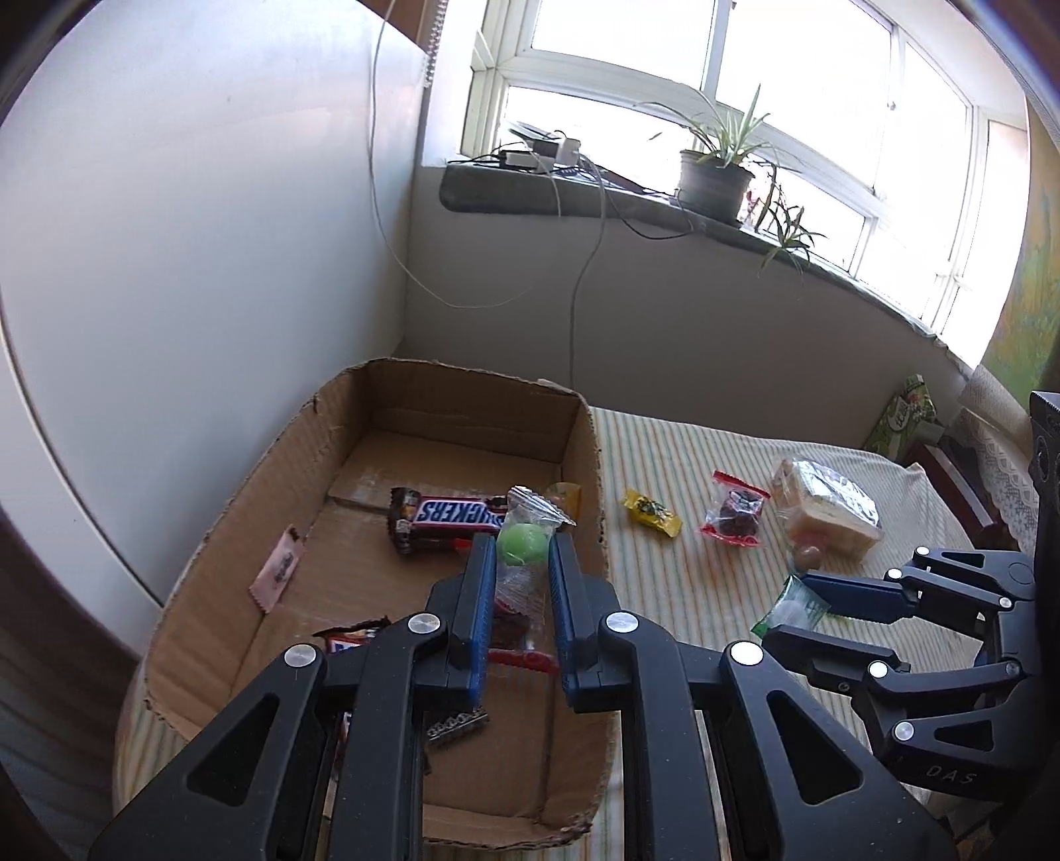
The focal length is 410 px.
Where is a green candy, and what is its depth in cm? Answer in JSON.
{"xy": [521, 542], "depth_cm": 12.7}
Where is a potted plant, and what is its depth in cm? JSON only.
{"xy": [715, 183], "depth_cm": 54.0}
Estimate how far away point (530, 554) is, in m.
0.126
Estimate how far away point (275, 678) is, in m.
0.057
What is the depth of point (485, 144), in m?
1.042
